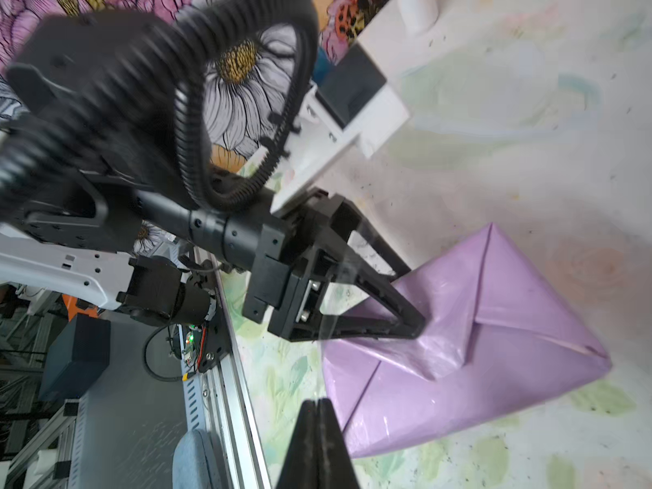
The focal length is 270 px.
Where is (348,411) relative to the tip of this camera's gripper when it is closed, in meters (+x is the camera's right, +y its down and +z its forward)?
(0.018, 0.037, 0.065)

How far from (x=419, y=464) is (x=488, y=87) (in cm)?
40.3

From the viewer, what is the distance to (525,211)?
0.917 feet

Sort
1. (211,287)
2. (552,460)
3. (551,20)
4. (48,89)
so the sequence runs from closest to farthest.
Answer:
(48,89) → (552,460) → (551,20) → (211,287)

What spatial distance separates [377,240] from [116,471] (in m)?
0.606

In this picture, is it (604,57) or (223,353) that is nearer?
(604,57)

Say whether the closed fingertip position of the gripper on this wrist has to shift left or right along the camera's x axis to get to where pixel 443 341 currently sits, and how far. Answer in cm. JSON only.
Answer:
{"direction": "right", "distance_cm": 6.8}

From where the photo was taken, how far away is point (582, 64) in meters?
0.310

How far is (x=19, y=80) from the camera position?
0.387ft

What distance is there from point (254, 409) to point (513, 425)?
0.290 meters

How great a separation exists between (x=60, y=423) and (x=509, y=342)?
3.052ft

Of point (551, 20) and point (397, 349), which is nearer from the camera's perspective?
point (397, 349)

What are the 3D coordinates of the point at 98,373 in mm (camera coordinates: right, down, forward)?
(-527, 280, 600)

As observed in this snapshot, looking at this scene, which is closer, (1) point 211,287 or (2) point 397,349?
(2) point 397,349

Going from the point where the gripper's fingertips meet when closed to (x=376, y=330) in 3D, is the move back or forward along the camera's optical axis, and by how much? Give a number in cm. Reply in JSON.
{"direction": "forward", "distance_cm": 7.0}

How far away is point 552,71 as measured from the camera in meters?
0.324

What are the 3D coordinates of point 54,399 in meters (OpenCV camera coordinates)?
(-0.616, 0.329, 0.579)

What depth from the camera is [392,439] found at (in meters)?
0.144

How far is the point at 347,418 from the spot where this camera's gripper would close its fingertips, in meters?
0.077

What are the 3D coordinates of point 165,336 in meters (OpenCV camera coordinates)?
(-0.322, 0.172, 0.527)

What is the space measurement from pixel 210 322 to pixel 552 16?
0.612 m

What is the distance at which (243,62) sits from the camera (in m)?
0.556

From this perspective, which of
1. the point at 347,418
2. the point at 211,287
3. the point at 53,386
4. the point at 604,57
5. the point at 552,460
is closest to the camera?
the point at 347,418

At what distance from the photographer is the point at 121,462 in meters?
0.453

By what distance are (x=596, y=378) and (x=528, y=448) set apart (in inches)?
5.56

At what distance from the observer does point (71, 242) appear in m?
0.188

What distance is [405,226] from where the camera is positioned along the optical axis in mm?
342
